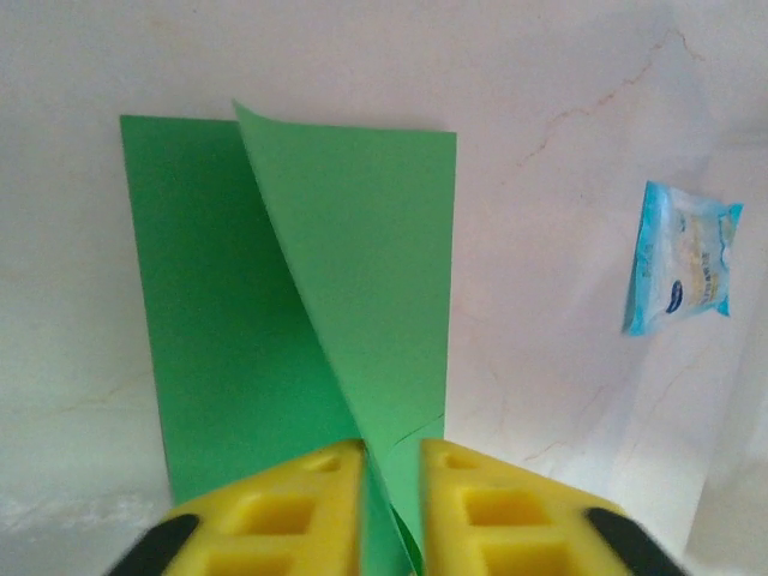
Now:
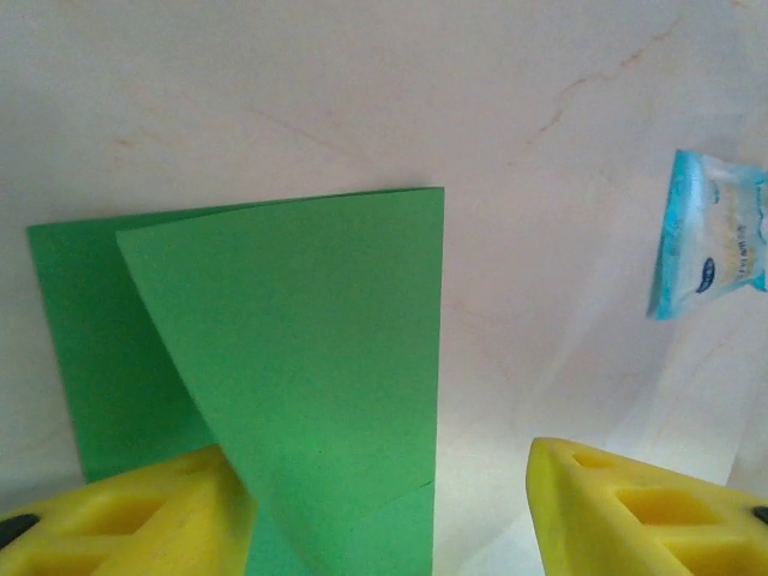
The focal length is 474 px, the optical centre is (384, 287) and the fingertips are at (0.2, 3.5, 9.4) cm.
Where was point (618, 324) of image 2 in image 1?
[596, 338]
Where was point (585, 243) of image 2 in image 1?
[567, 259]
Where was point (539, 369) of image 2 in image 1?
[525, 373]
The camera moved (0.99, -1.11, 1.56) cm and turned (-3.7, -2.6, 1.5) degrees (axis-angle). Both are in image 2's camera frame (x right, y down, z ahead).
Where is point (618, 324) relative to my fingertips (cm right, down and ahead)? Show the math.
In image 1: (596, 338)
Lens distortion: small
With the camera's turn undone = (596, 338) rotated by (3.7, 2.6, -1.5) degrees = (622, 302)
Parallax in y = 302 - 324 = -22 px
Pixels from centre = 302 - 287 = 15 px
Depth = (focal length * move down - pixels from centre * move ahead) / parallax = (474 * (-1.11) - 15 * 1.56) / (-22) = (-526.14 - 23.4) / (-22) = -549.54 / (-22) = 25.0 cm
Right of the camera ≈ 12.5 cm
Down from the camera ≈ 2.0 cm
Offset = (right, down, depth) - fingertips = (12.5, 2.0, 25.0) - (0.2, 3.5, 9.4) = (12.3, -1.5, 15.6) cm
Between the fingers? no
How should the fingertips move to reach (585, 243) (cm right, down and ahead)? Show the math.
In image 1: (567, 259)
Lens distortion: small
With the camera's turn undone = (567, 259) rotated by (3.7, 2.6, -1.5) degrees = (592, 222)
Parallax in y = 222 - 243 = -21 px
Pixels from centre = 222 - 287 = -65 px
Depth = (focal length * move down - pixels from centre * move ahead) / parallax = (474 * (-1.11) - (-65) * 1.56) / (-21) = (-526.14 - (-101.4)) / (-21) = -424.74 / (-21) = 20.2 cm
Right of the camera = (x - centre x) * depth / focal length = (585 - 384) * 20.2 / 474 = 8.6 cm
Down from the camera = (y - centre y) * depth / focal length = (243 - 287) * 20.2 / 474 = -1.9 cm
Offset = (right, down, depth) - fingertips = (8.6, -1.9, 20.2) - (0.2, 3.5, 9.4) = (8.4, -5.4, 10.8) cm
Between the fingers? no
